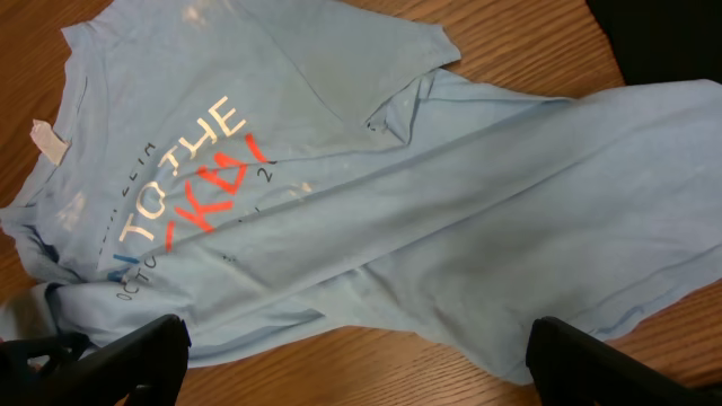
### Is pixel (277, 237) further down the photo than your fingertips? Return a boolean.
False.

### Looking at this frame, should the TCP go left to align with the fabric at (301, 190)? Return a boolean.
True

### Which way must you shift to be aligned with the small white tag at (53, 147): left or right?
Left.

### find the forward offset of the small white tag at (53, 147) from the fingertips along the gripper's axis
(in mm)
Roughly 294 millimetres.

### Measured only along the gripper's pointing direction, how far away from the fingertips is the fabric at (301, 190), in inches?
Roughly 9.1 inches.

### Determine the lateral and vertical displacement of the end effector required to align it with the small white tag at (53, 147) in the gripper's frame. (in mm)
Left: 320 millimetres and down: 34 millimetres.

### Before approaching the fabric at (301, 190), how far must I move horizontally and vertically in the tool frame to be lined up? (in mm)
Left: 52 millimetres and down: 56 millimetres.

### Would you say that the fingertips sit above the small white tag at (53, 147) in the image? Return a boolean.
False.

